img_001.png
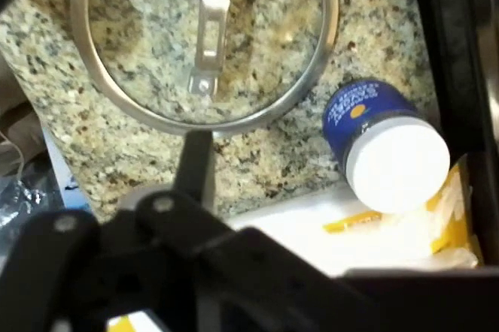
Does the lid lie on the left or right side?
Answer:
right
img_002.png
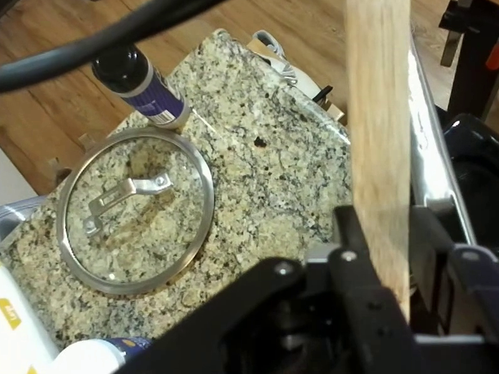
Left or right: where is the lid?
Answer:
left
